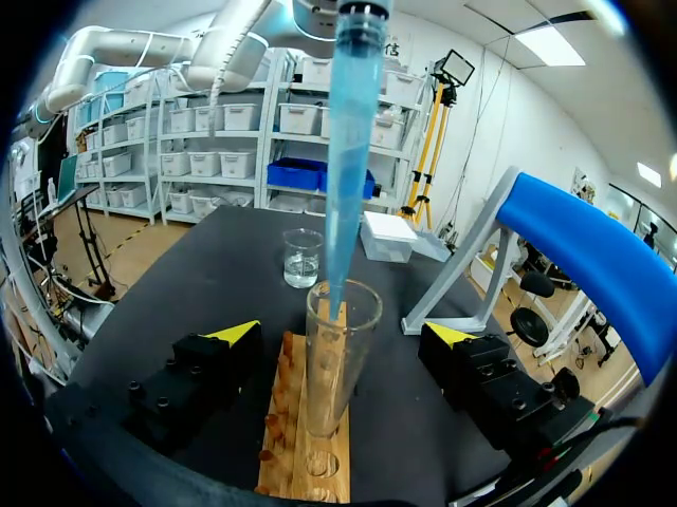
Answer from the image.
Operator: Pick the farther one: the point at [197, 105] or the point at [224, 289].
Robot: The point at [197, 105].
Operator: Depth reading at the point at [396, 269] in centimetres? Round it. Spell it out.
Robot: Forty-six centimetres.
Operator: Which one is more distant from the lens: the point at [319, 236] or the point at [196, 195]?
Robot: The point at [196, 195].
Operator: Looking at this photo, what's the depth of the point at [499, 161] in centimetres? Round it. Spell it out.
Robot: Two hundred eight centimetres.
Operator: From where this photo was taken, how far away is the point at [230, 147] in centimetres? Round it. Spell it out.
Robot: One hundred ninety-one centimetres.
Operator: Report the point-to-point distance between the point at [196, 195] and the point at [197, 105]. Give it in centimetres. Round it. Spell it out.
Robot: One hundred five centimetres.
